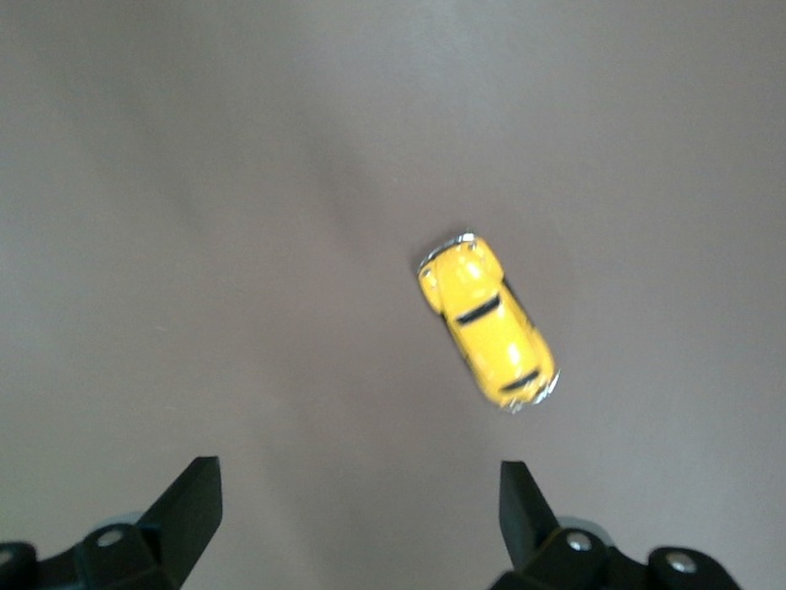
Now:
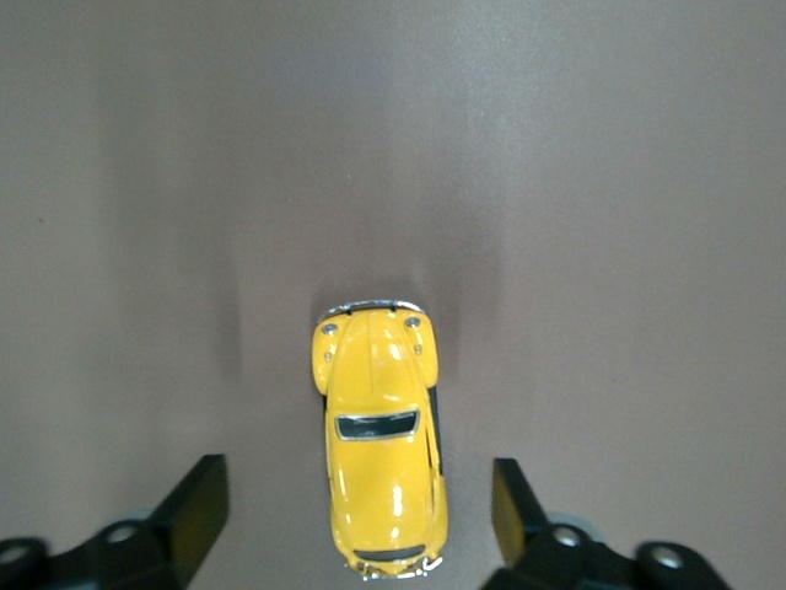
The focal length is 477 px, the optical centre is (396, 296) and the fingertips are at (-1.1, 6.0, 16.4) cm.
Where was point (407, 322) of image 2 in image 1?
[469, 247]
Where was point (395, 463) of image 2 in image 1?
[499, 329]
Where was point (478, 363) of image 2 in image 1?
[524, 251]
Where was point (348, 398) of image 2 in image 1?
[455, 305]
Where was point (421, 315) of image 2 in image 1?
[476, 239]
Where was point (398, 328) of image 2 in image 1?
[466, 253]
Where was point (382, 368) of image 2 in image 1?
[467, 280]
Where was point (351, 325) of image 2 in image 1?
[438, 264]
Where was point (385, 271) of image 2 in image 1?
[442, 224]
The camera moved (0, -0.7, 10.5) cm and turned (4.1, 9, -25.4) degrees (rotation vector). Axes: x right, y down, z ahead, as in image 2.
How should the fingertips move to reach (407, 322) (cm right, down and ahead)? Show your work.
In image 1: (469, 247)
Lens distortion: small
Corrected for the turn = (469, 247) rotated by (-4.1, -9, 25.4) degrees = (402, 300)
Shift in y = 300 - 322 = -22 px
Pixels from centre = 300 - 296 = 4 px
Depth = (focal length * move down - pixels from centre * move ahead) / shift = (477 * (-0.7) - 4 * 10.5) / (-22) = (-333.9 - 42) / (-22) = -375.9 / (-22) = 17.1 cm
Right of the camera = (x - centre x) * depth / focal length = (407 - 396) * 17.1 / 477 = 0.4 cm
Down from the camera = (y - centre y) * depth / focal length = (322 - 296) * 17.1 / 477 = 0.9 cm
From the fingertips = (right, down, depth) - fingertips = (0.4, 0.9, 17.1) - (-1.1, 6.0, 16.4) = (1.5, -5.1, 0.7) cm
Between the fingers? no
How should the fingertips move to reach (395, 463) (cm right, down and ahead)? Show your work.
In image 1: (499, 329)
Lens distortion: small
Corrected for the turn = (499, 329) rotated by (-4.1, -9, 25.4) degrees = (394, 386)
Shift in y = 386 - 463 = -77 px
Pixels from centre = 386 - 296 = 90 px
Depth = (focal length * move down - pixels from centre * move ahead) / shift = (477 * (-0.7) - 90 * 10.5) / (-77) = (-333.9 - 945) / (-77) = -1278.9 / (-77) = 16.6 cm
Right of the camera = (x - centre x) * depth / focal length = (395 - 396) * 16.6 / 477 = 0.0 cm
Down from the camera = (y - centre y) * depth / focal length = (463 - 296) * 16.6 / 477 = 5.8 cm
From the fingertips = (right, down, depth) - fingertips = (0.0, 5.8, 16.6) - (-1.1, 6.0, 16.4) = (1.1, -0.2, 0.2) cm
Between the fingers? yes
